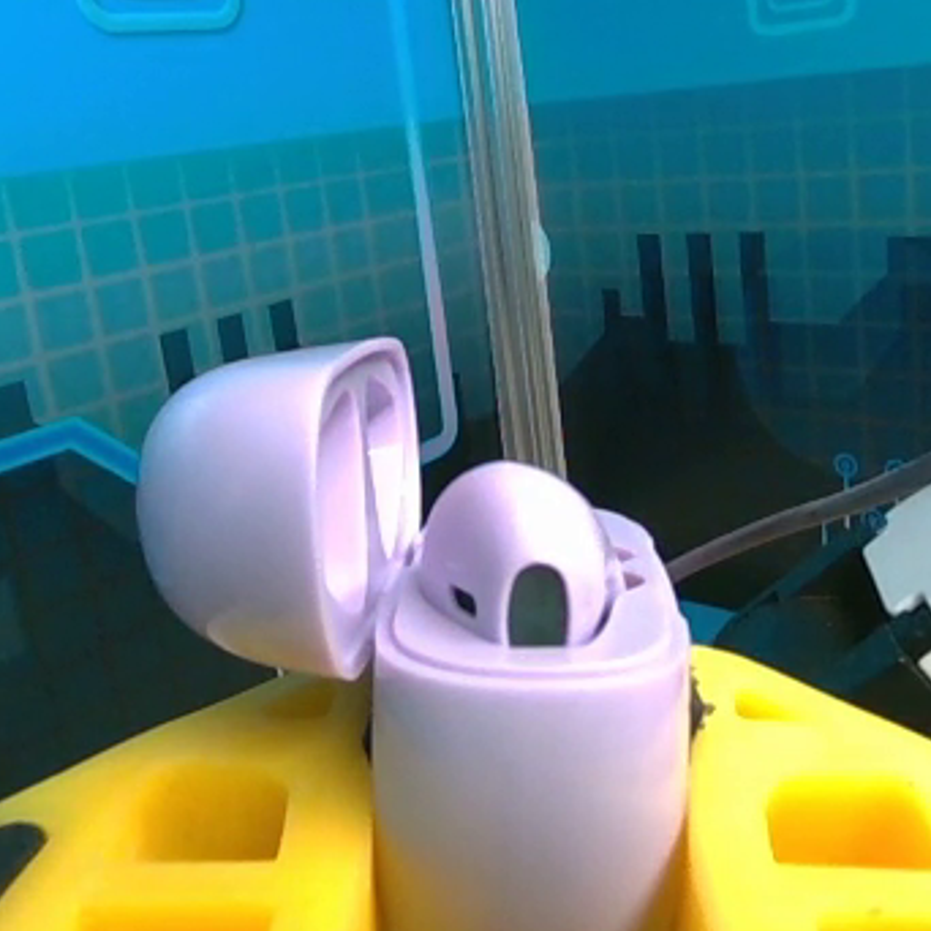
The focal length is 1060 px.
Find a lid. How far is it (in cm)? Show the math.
Position in the image: (279, 491)
Edge pixels: (270, 359), (288, 668)
Span in pixels = sqrt((288 - 270)^2 + (668 - 359)^2) = 310 px
Real span: about 2.0 cm
Distance from the camera = focal length * real span / span in pixels = 1060 * 2.0 / 310 = 6.8 cm
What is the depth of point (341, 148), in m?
0.759
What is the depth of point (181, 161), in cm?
65.7
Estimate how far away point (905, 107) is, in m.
0.676
